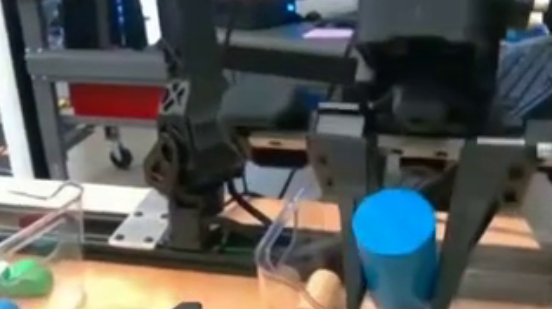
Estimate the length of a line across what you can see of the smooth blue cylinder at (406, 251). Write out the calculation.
Actual span ≈ 2.9 cm
Edge pixels: (359, 254), (435, 250)
Span in pixels = √((435 − 359)² + (254 − 250)²) = 76 px
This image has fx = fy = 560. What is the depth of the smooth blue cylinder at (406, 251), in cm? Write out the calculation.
Distance from the camera = focal length × actual span ÷ span in pixels = 560 × 2.9 ÷ 76 = 21.4 cm
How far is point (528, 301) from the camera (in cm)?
51.5
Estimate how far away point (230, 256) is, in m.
0.556
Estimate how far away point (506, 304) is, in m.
0.516
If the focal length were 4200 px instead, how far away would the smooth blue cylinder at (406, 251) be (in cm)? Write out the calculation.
Distance from the camera = focal length × actual span ÷ span in pixels = 4200 × 2.9 ÷ 76 = 160.3 cm
